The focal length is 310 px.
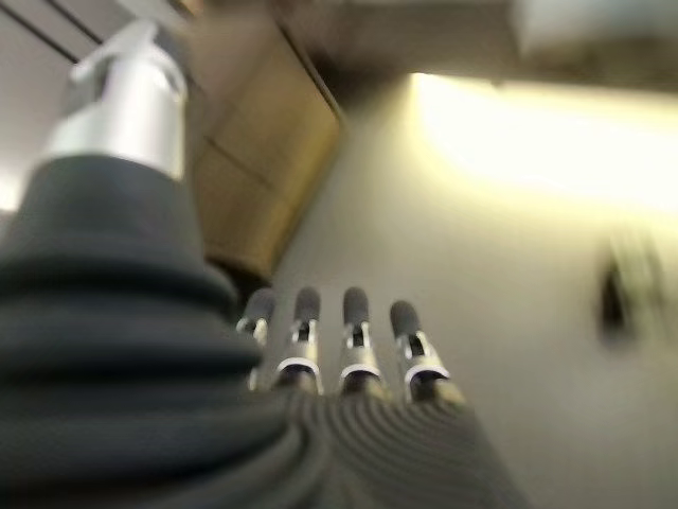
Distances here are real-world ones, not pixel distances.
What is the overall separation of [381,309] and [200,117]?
54.2 cm

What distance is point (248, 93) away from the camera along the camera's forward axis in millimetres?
646

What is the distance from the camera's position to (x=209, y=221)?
0.680 m

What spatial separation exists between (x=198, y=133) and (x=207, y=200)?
5.22 inches

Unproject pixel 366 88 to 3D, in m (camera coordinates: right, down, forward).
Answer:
(0.128, -0.406, 0.768)

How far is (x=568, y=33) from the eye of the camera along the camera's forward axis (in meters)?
0.478

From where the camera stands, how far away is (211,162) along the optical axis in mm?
644

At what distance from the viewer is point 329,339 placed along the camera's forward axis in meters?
0.778

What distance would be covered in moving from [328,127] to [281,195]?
0.213 meters

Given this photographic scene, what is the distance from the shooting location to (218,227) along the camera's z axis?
707 mm

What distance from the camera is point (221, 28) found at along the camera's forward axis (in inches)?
22.58

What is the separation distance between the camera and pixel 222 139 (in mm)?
643

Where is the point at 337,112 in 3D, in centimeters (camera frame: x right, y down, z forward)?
(6.1, -36.1, 79.8)

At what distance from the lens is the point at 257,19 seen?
0.602 m

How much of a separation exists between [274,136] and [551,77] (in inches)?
21.05

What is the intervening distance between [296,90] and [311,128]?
94 mm

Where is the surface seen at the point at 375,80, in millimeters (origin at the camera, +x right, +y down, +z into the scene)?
(148, -420, 755)
